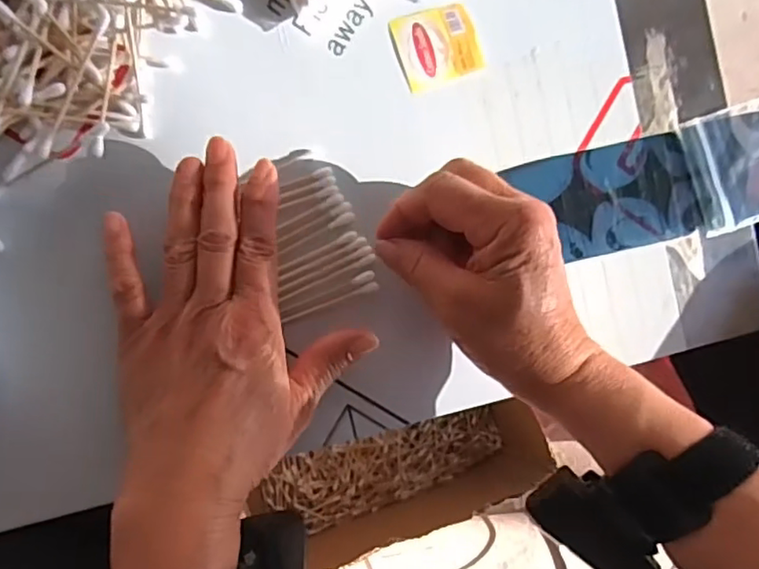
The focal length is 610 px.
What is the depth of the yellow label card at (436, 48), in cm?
32.8
